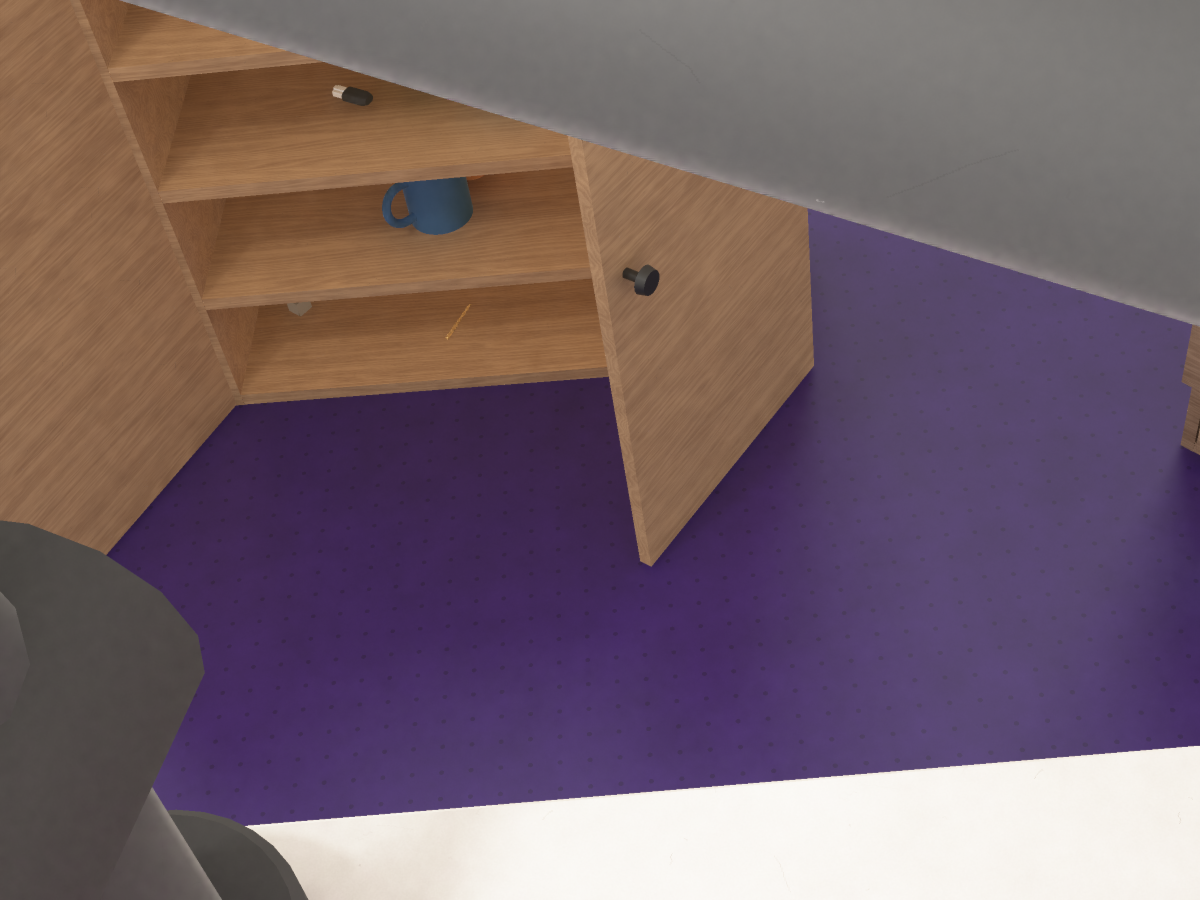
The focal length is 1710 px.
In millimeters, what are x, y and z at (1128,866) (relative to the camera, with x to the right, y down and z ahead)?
(176, 139, 568)

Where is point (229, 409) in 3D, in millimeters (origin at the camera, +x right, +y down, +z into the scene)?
(-434, -47, 2001)

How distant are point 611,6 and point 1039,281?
189.5 centimetres

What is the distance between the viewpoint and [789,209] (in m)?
1.729

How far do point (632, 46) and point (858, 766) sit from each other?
1.483m

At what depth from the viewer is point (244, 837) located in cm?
57.6

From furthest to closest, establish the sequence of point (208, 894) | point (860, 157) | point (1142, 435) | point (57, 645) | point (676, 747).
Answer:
1. point (1142, 435)
2. point (676, 747)
3. point (208, 894)
4. point (57, 645)
5. point (860, 157)

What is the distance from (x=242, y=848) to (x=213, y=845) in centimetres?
1.0

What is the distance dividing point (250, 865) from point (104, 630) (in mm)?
153

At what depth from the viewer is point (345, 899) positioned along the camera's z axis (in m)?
0.595

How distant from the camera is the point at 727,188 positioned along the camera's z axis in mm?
1600

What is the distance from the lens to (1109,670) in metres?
1.631

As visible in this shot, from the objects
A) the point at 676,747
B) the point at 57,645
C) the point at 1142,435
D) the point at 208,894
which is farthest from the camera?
the point at 1142,435

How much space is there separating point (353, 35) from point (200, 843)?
0.445 metres

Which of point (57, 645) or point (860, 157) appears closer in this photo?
point (860, 157)

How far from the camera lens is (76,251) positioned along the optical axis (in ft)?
5.580

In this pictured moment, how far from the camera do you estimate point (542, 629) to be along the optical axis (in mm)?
1744

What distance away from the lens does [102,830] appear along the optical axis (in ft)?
1.430

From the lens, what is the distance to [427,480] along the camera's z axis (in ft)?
6.228

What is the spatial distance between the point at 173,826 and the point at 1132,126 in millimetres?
423

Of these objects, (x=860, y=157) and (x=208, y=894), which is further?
(x=208, y=894)

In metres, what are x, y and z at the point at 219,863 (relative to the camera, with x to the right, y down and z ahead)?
(-0.127, 0.138, 0.571)

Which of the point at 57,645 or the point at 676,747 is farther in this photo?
the point at 676,747
